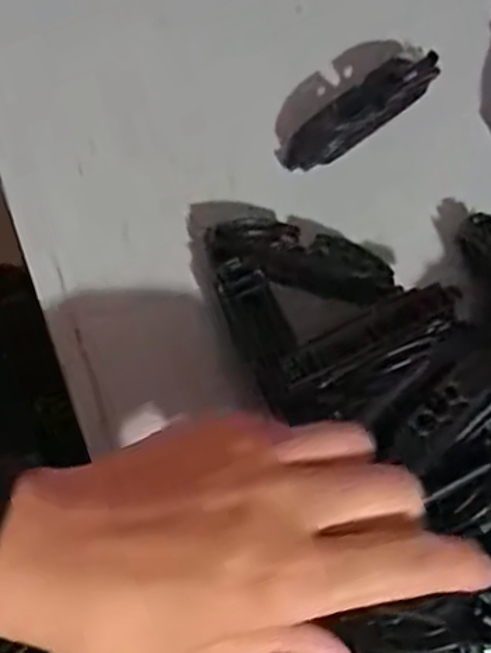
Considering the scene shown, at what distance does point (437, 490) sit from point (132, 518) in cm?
12.1

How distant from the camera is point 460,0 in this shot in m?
0.668

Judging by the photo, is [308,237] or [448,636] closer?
[448,636]

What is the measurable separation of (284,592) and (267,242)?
16.4 cm

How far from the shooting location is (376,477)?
0.255m

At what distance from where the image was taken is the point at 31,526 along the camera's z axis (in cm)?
23.4

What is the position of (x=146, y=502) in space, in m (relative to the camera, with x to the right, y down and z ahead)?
(-0.029, 0.051, 0.240)

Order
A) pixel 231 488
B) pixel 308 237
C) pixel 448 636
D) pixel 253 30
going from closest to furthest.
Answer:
pixel 231 488, pixel 448 636, pixel 308 237, pixel 253 30

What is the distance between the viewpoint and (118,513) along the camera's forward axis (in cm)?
23.7

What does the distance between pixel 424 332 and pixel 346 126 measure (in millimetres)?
100

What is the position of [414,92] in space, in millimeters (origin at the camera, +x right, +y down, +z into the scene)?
(70, -97, 386)

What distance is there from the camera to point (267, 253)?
0.349m

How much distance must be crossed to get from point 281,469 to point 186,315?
0.398ft

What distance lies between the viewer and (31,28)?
68.1 centimetres

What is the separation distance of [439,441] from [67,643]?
0.154 m

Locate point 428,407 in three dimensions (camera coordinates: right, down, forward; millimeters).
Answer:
(66, 31, 316)

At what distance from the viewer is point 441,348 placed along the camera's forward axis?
1.071ft

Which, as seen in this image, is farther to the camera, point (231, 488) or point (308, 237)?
point (308, 237)

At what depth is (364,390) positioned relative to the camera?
31.4cm

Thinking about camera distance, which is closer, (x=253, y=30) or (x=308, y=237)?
(x=308, y=237)

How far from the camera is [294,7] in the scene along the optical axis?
68.1cm

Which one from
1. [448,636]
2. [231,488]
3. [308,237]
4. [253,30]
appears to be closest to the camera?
[231,488]
